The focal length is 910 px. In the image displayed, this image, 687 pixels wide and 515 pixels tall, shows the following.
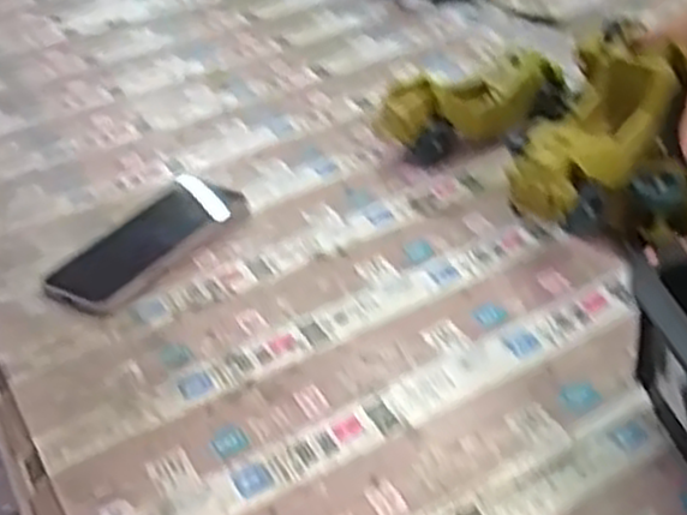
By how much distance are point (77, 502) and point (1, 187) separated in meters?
0.405

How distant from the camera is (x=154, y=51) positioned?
106.7 cm

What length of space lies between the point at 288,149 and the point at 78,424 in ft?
1.133

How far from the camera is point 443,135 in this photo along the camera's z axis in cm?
78.2

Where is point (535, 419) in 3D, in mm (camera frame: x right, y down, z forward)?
(112, 95, 526)

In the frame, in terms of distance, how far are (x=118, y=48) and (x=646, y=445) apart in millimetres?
806

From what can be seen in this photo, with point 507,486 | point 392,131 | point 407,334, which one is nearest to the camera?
point 507,486

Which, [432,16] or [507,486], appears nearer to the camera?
[507,486]

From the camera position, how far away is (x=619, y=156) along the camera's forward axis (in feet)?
1.958

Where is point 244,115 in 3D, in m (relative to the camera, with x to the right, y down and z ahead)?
(-0.095, -0.138, 0.912)

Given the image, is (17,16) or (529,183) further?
(17,16)

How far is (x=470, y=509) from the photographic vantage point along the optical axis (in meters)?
0.483

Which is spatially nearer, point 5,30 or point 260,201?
point 260,201

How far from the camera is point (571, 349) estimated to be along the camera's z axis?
0.571 metres

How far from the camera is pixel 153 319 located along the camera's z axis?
0.667m

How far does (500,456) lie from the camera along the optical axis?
507mm

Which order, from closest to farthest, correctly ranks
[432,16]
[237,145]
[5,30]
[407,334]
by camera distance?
[407,334] < [237,145] < [432,16] < [5,30]

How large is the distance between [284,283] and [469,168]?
19.9 cm

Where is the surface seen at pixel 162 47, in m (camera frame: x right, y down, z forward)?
(-0.202, -0.237, 1.072)

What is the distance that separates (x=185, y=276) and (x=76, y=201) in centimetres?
17.5

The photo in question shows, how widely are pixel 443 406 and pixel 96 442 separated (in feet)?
0.696

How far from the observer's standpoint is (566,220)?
60.2 centimetres

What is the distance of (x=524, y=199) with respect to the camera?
607 millimetres
